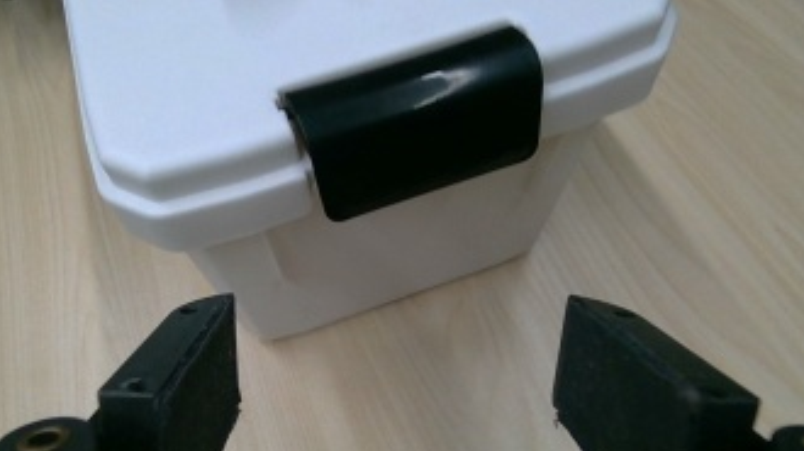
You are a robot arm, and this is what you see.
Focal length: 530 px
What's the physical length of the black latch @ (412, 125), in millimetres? 67 mm
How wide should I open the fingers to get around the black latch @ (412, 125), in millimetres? 36 mm
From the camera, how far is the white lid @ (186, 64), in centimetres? 15.2 cm
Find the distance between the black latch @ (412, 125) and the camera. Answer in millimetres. 142 mm
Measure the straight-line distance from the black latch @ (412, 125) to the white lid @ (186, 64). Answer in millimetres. 68 mm
